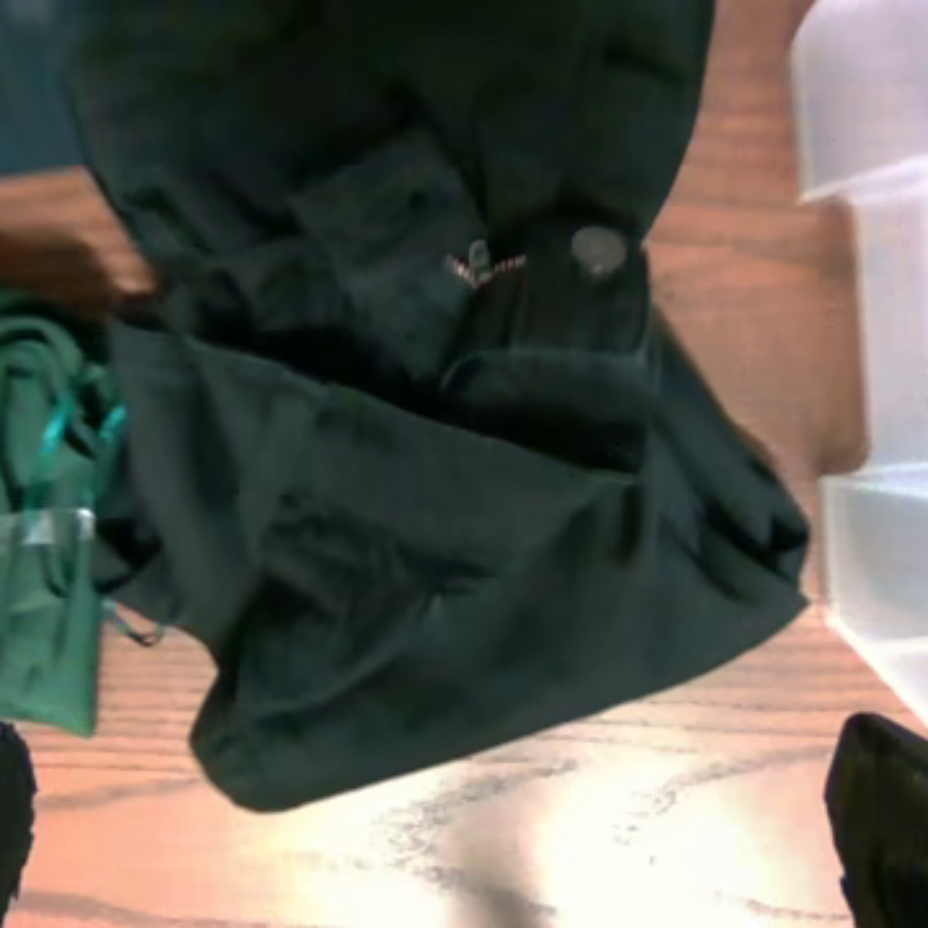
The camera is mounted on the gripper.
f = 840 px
Determine whether the black garment at (x=470, y=537) is within 40 cm of the end-effector fingertips. Reply YES or NO.
YES
